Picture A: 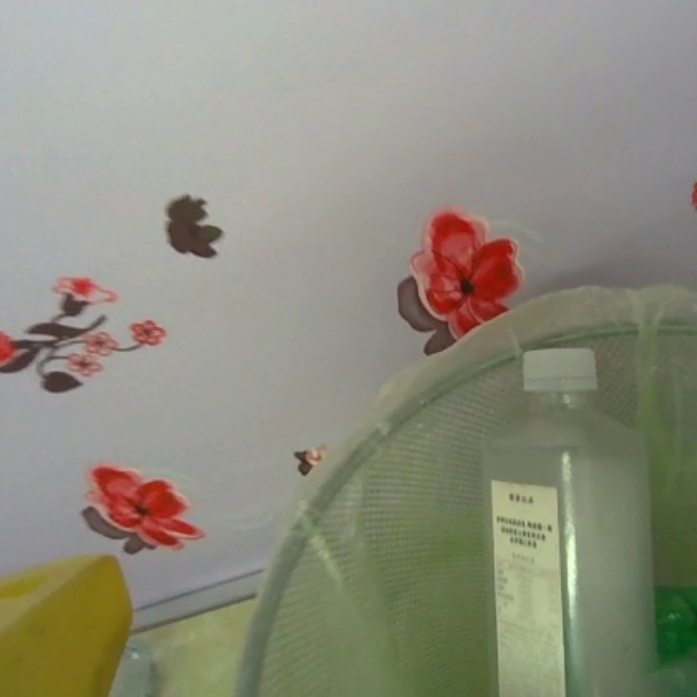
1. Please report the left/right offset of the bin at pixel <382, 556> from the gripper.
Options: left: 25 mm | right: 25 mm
left: 25 mm
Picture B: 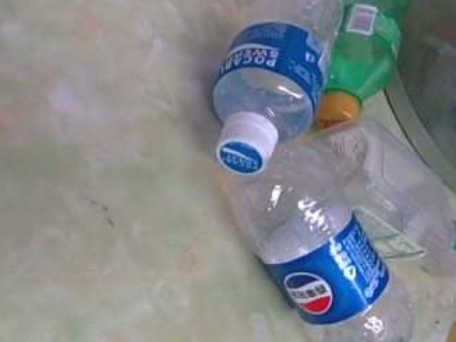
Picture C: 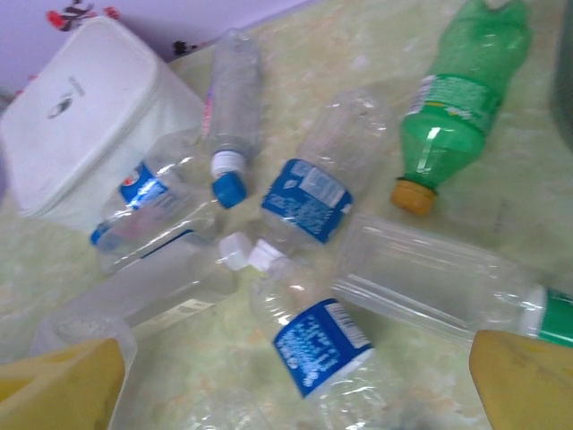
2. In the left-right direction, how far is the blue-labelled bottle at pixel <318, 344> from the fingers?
right: 16 mm
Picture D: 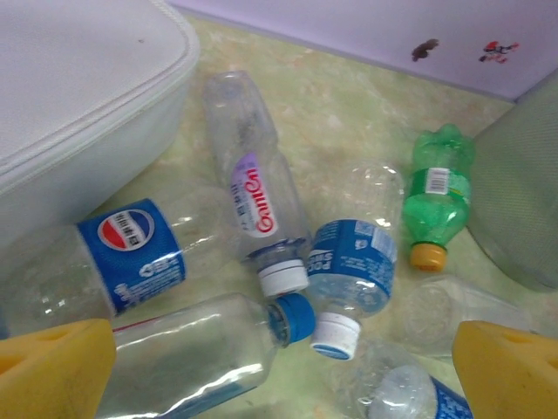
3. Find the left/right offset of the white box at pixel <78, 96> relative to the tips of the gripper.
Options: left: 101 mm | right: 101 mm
left: 101 mm
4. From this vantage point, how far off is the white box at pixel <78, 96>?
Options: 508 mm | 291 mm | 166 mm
166 mm
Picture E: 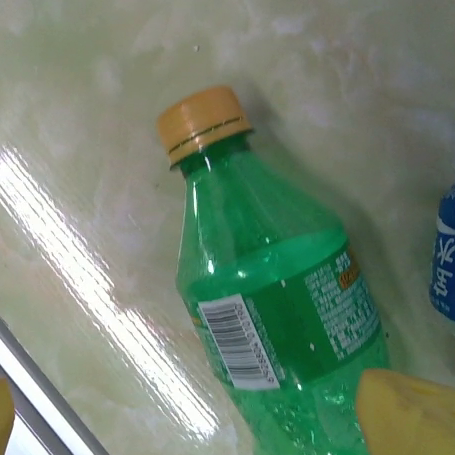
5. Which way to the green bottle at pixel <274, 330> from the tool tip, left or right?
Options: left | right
right
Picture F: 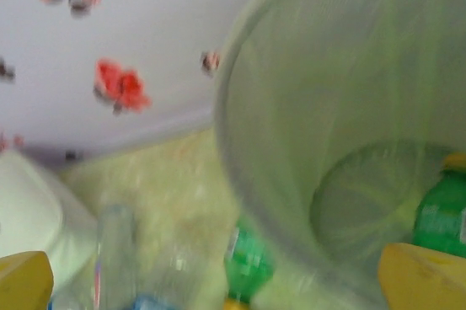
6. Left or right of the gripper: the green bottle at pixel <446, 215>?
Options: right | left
right
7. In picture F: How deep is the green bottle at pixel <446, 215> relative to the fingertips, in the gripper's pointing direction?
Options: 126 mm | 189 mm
189 mm
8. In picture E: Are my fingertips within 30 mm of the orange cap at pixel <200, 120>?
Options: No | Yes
No
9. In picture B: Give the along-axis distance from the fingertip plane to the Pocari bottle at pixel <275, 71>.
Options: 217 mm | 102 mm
217 mm
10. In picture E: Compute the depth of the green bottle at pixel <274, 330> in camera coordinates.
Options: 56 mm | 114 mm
114 mm
